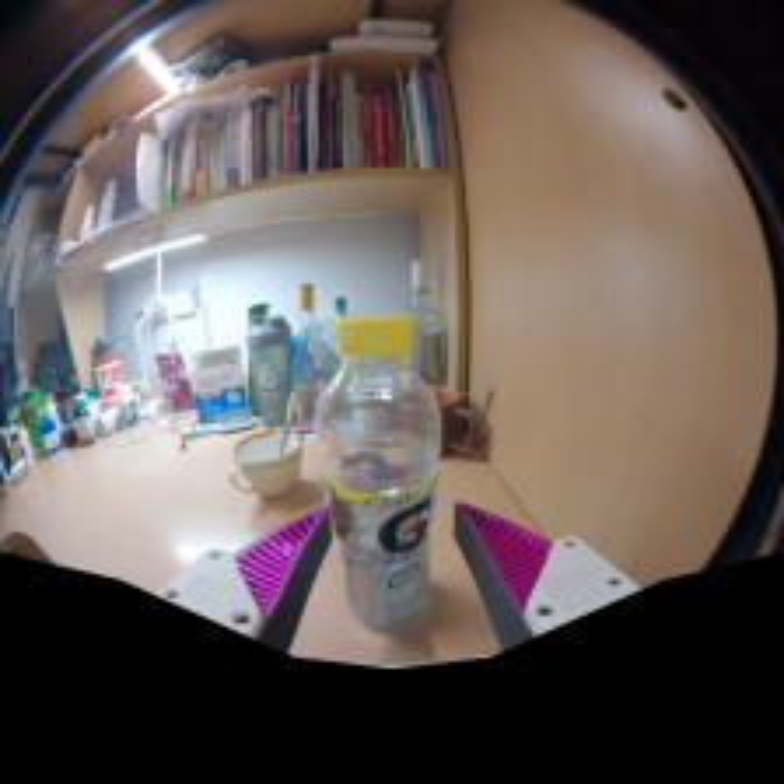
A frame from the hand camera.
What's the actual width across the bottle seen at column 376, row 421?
Approx. 2.5 inches.

